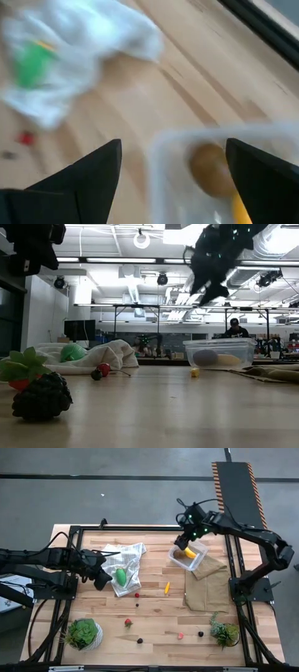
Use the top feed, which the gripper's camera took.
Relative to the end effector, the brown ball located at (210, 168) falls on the right.
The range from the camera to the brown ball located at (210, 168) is 9 inches.
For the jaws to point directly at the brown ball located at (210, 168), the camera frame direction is down.
